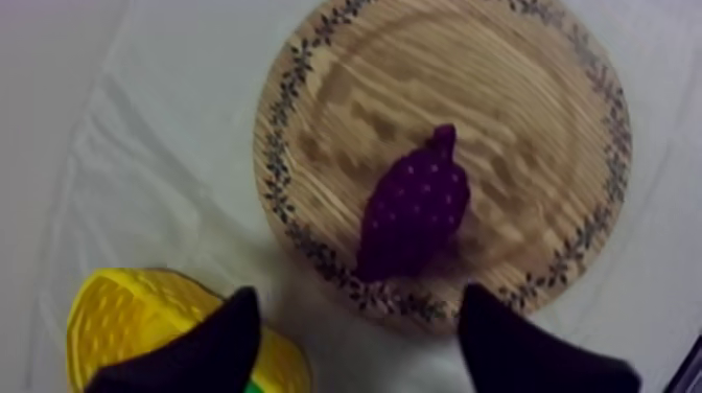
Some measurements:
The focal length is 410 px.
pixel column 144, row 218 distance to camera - 420 millimeters
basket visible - yep
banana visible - nope
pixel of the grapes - column 415, row 209
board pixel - column 502, row 95
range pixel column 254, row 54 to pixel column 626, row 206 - 379 millimeters
